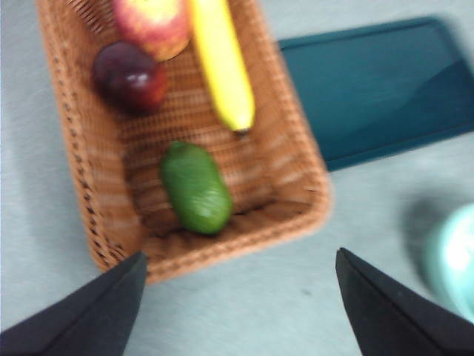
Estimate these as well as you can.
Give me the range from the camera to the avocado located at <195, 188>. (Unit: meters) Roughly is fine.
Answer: roughly 0.27 m
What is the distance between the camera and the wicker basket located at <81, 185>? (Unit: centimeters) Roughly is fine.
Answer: roughly 26 cm
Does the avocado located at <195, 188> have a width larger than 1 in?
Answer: yes
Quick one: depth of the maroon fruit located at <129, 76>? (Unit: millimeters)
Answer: roughly 276 mm
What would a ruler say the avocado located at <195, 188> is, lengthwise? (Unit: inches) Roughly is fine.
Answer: roughly 3 in
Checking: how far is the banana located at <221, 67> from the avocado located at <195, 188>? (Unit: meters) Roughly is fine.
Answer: roughly 0.12 m
